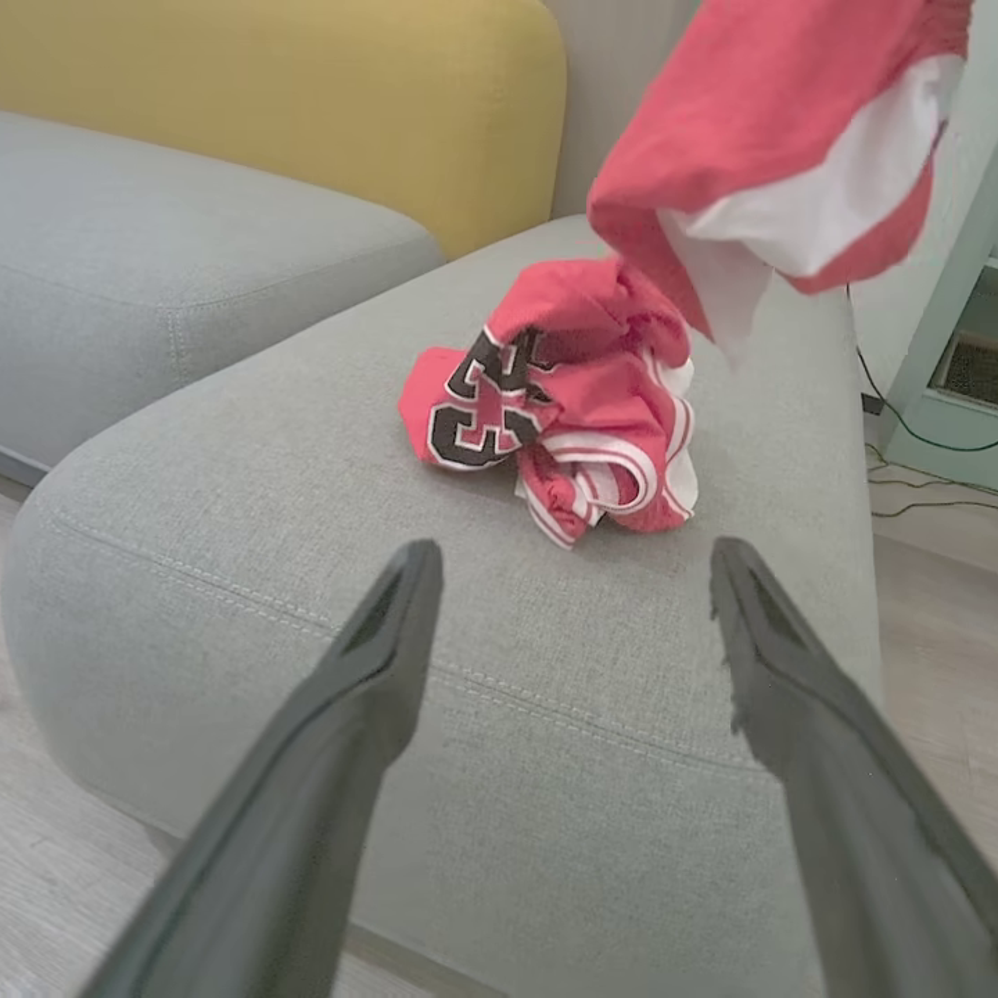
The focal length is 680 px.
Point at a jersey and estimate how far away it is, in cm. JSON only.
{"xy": [542, 402], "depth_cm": 37.8}
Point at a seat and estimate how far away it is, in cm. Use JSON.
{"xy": [265, 553], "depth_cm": 38.1}
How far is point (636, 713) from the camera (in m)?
0.34
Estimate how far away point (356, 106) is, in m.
1.08
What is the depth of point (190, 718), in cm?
38.3
